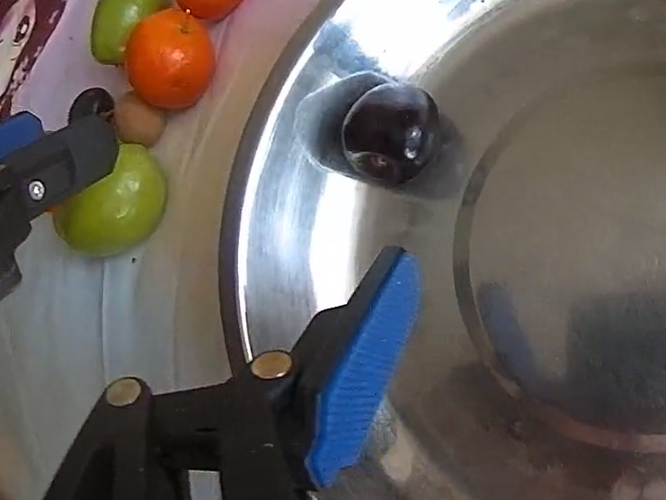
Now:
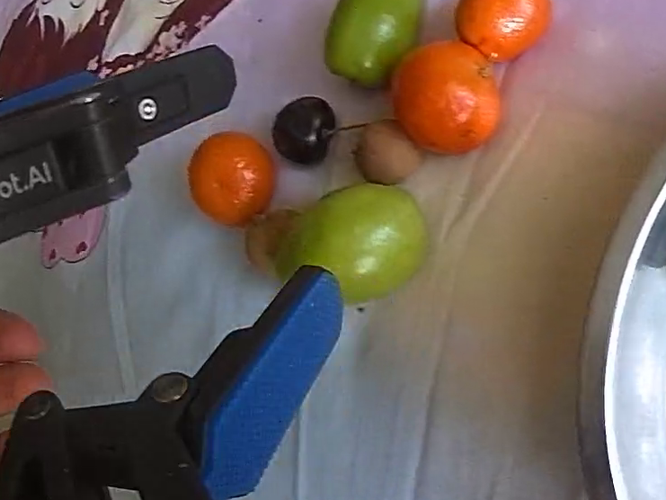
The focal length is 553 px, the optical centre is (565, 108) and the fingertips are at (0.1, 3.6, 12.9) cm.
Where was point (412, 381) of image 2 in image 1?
[163, 315]
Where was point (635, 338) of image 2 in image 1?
[275, 243]
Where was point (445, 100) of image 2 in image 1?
[157, 60]
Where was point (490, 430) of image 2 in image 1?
[210, 349]
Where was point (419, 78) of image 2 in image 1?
[135, 47]
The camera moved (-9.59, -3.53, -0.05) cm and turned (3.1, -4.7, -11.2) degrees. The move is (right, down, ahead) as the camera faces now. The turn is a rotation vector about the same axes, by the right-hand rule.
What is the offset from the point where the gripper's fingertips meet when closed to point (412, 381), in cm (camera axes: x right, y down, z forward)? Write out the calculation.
Match in image 1: (163, 315)
Lens distortion: too large to triangulate
Estimated depth ≈ 16.1 cm
Right of the camera ≈ -5.1 cm
Down from the camera ≈ 9.0 cm
Offset = (right, down, depth) - fingertips = (-5.1, 9.0, 16.1) - (0.1, 3.6, 12.9) = (-5.2, 5.4, 3.2) cm
Between the fingers? no
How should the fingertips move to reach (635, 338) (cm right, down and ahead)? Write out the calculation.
Match in image 1: (275, 243)
Lens distortion: too large to triangulate
Estimated depth ≈ 14.5 cm
Right of the camera ≈ 2.0 cm
Down from the camera ≈ 6.5 cm
Offset = (right, down, depth) - fingertips = (2.0, 6.5, 14.5) - (0.1, 3.6, 12.9) = (1.9, 2.9, 1.6) cm
Between the fingers? no
